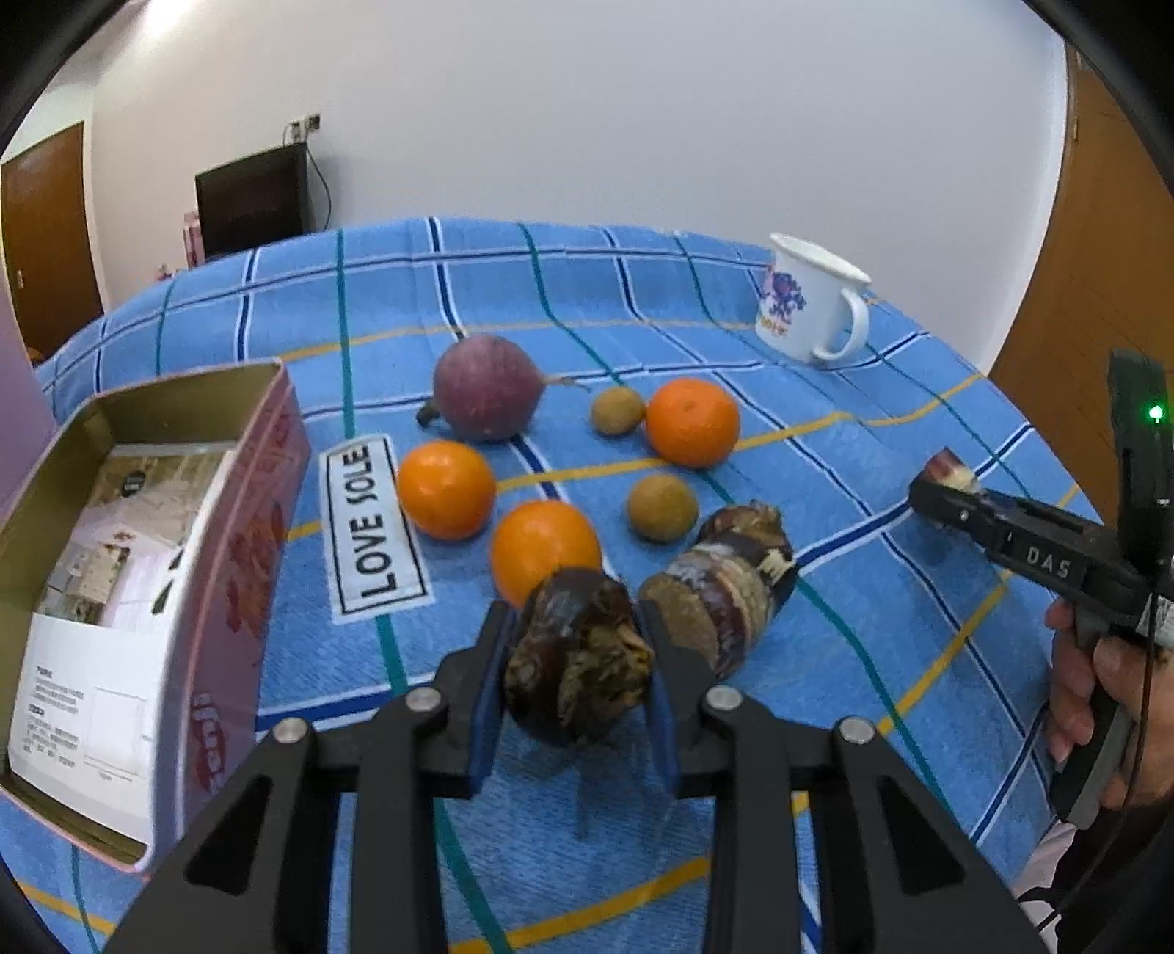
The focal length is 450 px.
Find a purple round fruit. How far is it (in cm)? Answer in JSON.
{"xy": [488, 385], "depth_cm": 17.8}
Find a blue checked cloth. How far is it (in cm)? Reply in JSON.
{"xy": [844, 659], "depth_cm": 14.2}
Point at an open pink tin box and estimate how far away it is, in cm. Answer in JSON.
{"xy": [242, 528], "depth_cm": 11.7}
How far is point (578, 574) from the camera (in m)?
0.099
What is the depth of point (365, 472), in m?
0.184
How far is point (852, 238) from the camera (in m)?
0.917
